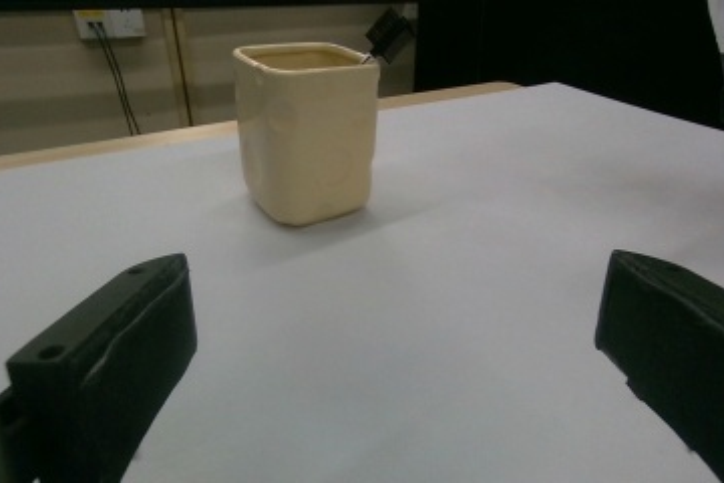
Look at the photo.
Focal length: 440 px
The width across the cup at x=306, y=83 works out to 4 inches.
